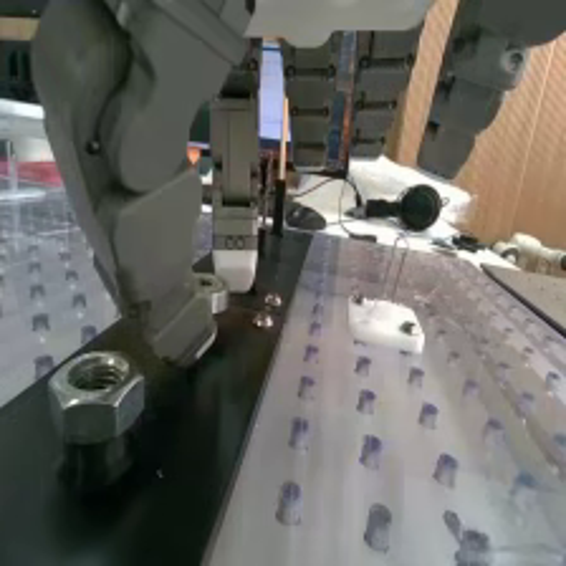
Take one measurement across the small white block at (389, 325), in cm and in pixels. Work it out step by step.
Real size ≈ 3.8 cm
Edges: (348, 317), (423, 332)
Apparent size = sqrt((423 - 348)^2 + (332 - 317)^2) = 76 px
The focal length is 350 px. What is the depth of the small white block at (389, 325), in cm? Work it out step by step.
Distance from the camera = focal length * real size / apparent size = 350 * 3.8 / 76 = 17.5 cm
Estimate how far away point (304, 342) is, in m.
0.170
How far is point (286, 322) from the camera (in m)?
0.187
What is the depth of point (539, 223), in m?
2.376
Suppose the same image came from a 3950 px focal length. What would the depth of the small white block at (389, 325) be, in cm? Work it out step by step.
Distance from the camera = focal length * real size / apparent size = 3950 * 3.8 / 76 = 197.5 cm
